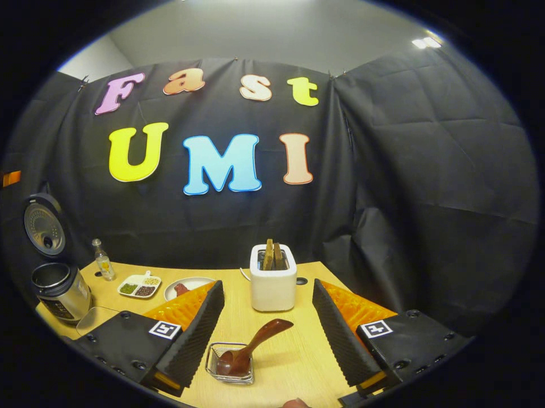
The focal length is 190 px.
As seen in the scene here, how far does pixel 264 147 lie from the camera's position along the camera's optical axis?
0.909 m

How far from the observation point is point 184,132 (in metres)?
0.773

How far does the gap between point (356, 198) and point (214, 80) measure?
1156 mm

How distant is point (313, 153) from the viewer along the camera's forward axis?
995 millimetres

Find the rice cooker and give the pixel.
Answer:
[57,283]

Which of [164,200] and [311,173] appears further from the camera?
[311,173]

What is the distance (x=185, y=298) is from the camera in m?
0.100

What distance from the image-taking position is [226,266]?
885 millimetres

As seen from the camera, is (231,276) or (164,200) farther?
(164,200)

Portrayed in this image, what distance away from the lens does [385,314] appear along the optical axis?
0.073m

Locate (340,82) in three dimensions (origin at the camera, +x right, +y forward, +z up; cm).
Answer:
(51.9, 101.5, 104.7)

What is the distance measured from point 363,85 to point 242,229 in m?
1.292

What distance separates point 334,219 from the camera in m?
0.992

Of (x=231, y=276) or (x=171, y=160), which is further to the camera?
(x=171, y=160)

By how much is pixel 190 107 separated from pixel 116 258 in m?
1.007

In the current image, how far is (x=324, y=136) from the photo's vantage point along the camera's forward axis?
1.013 metres

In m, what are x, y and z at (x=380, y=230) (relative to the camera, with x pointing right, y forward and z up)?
(0.547, 0.805, -0.149)

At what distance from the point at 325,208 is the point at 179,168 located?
804 millimetres
